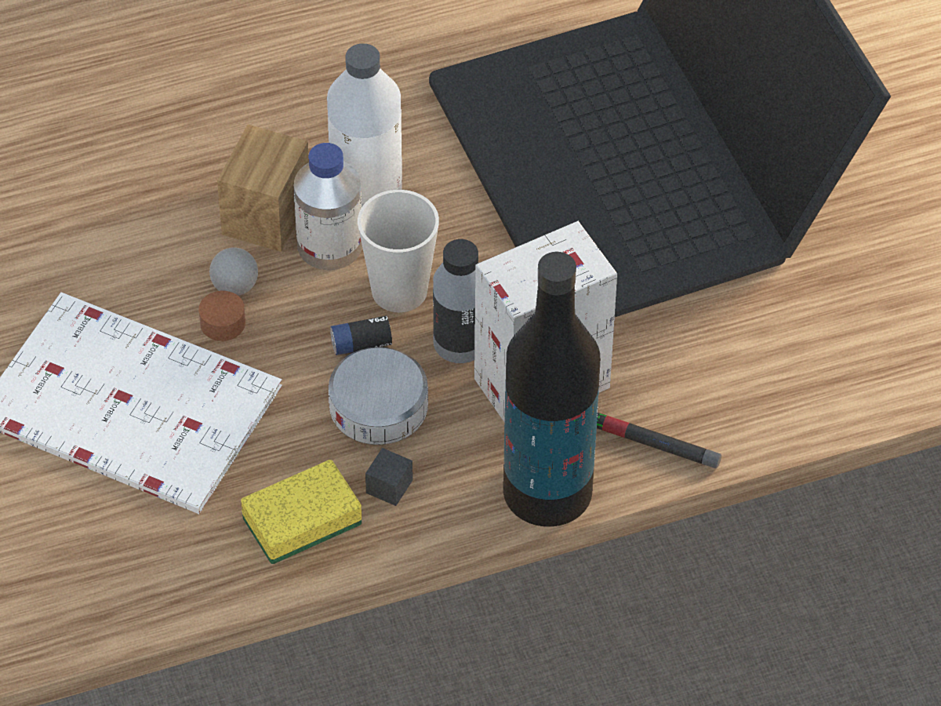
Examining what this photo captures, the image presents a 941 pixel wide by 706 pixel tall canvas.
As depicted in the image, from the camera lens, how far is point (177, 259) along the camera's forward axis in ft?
9.745

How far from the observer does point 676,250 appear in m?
2.963

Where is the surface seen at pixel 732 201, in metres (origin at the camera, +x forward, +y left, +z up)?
(2.998, -0.236, 0.136)

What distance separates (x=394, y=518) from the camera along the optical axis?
110.27 inches

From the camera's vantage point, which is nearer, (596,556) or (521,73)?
(521,73)

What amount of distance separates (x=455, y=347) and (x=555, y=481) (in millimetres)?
196

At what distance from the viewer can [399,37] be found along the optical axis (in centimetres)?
313.6

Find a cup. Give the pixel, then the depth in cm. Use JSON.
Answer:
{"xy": [398, 247], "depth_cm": 294.1}

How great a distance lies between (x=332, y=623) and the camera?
3638mm

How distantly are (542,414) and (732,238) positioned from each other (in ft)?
1.247

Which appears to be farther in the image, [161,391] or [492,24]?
[492,24]

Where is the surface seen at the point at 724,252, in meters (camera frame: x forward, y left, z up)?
(2.963, -0.226, 0.089)

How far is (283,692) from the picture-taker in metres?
3.584

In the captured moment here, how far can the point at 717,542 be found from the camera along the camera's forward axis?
12.157 feet

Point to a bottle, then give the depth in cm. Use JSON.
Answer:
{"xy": [455, 302], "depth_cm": 283.4}

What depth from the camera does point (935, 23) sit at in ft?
10.337

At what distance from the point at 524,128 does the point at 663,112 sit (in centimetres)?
13.0

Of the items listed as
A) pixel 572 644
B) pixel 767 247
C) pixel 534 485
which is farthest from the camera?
pixel 572 644

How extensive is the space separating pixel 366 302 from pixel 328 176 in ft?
0.414
